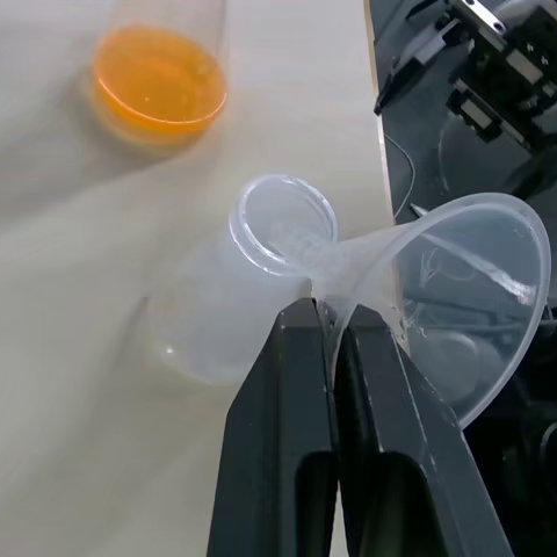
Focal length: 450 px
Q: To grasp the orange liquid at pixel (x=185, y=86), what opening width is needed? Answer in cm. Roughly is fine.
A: 10 cm
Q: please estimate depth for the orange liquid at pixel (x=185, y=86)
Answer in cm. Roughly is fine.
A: 34 cm
